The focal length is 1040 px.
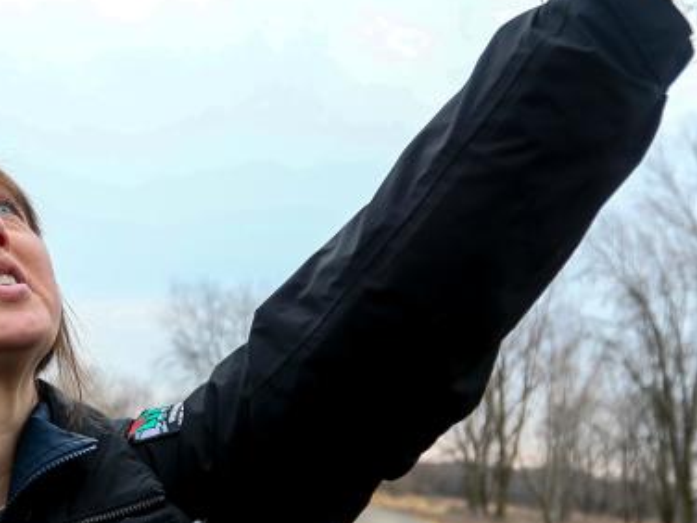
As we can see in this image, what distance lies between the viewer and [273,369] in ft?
4.54

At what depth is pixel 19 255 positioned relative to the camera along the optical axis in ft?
5.60

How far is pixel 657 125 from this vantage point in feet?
4.18

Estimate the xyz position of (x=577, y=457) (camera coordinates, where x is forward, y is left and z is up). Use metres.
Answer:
(26.75, -5.80, -4.92)

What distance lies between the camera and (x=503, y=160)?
1233mm

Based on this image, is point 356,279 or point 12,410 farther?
point 12,410

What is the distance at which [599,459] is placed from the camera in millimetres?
42544

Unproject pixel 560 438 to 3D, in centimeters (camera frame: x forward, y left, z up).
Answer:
(2463, -496, -410)

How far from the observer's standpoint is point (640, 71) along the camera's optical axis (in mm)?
1244

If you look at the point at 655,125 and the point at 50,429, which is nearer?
the point at 655,125

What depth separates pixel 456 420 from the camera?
132 cm

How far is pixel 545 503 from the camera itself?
2287 cm

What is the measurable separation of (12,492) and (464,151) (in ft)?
2.65

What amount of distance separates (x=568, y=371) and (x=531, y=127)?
2755 cm

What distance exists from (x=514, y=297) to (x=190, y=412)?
0.55m

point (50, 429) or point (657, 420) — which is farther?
point (657, 420)

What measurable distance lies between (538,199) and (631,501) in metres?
78.4

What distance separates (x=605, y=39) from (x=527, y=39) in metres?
0.09

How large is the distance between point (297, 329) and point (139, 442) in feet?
1.27

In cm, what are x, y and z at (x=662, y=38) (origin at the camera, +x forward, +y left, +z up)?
(125, -38, 27)

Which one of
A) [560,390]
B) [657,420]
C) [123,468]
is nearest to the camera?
[123,468]

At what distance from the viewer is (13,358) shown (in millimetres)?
1619

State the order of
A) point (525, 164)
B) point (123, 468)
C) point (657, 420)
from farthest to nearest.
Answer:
point (657, 420)
point (123, 468)
point (525, 164)
